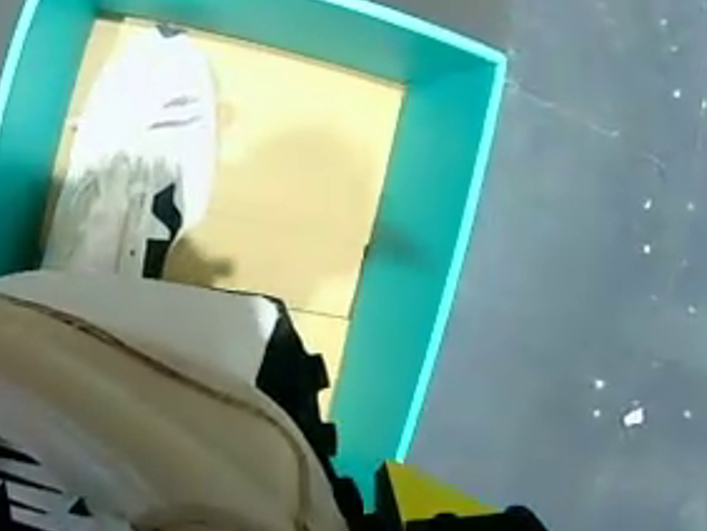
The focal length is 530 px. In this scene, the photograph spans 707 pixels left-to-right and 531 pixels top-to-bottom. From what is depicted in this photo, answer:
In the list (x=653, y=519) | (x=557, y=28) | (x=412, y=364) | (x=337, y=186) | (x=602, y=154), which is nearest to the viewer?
(x=412, y=364)

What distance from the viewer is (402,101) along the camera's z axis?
45.0cm

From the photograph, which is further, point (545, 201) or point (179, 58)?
point (545, 201)

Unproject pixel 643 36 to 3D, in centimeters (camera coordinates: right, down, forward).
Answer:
(34.8, -27.5, 52.7)

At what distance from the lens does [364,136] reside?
0.445 metres

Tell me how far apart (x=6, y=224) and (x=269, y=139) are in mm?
217

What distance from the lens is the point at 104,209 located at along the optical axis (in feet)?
0.994

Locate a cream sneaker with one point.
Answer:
(101, 424)

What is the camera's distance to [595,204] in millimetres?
540

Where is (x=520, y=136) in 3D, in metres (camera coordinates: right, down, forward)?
(0.165, -0.128, 0.498)

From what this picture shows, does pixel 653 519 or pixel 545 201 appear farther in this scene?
pixel 653 519

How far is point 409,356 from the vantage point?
364 millimetres

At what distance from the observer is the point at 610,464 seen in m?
0.630

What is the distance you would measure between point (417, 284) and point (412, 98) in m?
0.165

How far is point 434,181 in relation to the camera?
379 mm

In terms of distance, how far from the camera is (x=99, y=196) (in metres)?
0.302

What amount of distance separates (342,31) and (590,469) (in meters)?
0.605

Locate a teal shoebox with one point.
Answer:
(437, 274)

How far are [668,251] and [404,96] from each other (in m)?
0.403
